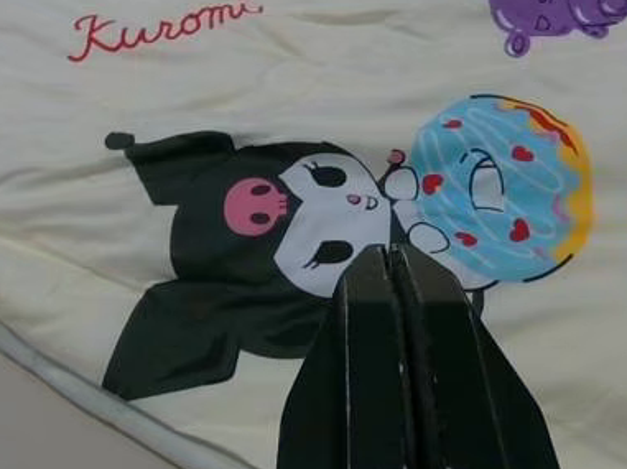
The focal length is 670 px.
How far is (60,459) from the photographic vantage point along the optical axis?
37.9 cm

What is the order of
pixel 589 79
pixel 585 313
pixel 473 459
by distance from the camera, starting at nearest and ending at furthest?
pixel 473 459 → pixel 585 313 → pixel 589 79

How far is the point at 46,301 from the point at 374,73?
24.8 cm

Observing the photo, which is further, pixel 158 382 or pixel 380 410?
pixel 158 382

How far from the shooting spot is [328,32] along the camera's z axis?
471 millimetres

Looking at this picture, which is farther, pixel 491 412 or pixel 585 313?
pixel 585 313

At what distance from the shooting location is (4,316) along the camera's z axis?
388 millimetres

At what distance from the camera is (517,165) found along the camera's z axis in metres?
0.404

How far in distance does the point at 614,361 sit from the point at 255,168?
0.744 ft

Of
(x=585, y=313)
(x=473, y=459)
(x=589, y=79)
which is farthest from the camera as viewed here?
(x=589, y=79)

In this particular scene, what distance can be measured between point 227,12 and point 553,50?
0.765 feet

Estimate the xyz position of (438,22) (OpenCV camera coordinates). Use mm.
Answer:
(89, -150, 468)

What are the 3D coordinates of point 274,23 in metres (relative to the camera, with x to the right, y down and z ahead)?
(-0.029, -0.151, 0.479)

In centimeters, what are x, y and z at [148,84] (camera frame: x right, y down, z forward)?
(-11.2, -10.1, 45.6)

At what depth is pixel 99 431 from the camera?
383 mm

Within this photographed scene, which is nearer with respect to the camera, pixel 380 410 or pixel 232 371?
pixel 380 410

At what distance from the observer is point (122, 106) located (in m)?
0.447

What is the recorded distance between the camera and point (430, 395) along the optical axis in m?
0.074

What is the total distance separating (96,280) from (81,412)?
7.3cm

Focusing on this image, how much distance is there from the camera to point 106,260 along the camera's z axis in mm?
398

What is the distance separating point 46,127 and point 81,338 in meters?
0.147

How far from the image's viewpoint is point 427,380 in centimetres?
7.6

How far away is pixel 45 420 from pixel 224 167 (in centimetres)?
17.5
